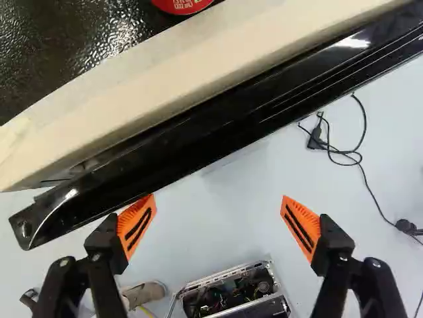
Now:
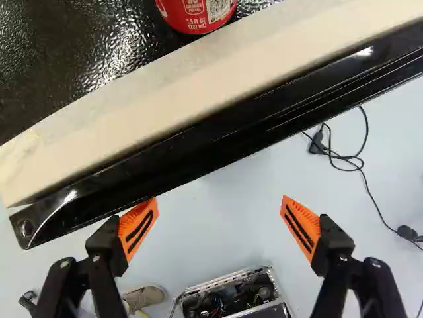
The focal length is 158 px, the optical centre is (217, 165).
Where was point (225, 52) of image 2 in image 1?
[212, 32]
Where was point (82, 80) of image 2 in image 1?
[72, 64]
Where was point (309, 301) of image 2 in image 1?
[308, 295]
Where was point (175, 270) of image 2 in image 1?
[175, 266]
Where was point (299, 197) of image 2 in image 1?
[297, 192]
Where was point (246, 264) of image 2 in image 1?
[245, 259]
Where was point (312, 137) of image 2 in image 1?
[310, 132]
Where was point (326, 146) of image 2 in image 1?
[325, 140]
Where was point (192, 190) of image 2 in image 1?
[191, 186]
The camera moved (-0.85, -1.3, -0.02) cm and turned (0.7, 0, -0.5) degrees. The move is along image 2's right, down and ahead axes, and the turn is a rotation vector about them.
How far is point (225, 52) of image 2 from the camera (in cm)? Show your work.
Match in image 1: (212, 32)
Lens distortion: small
Without the rotation = (212, 32) rotated by (-0.7, 0, 0.5) degrees = (213, 35)
Disparity in y = 35 - 52 = -17 px
Pixels from centre = 35 - 165 = -130 px
Depth = (focal length × move down - pixels from centre × move ahead) / disparity = (158 × (-1.3) - (-130) × (-0.02)) / (-17) = (-205.4 - 2.6) / (-17) = -208 / (-17) = 12.2 cm
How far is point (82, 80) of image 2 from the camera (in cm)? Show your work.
Match in image 1: (72, 64)
Lens distortion: too large to triangulate
Depth by eye ≈ 12.9 cm
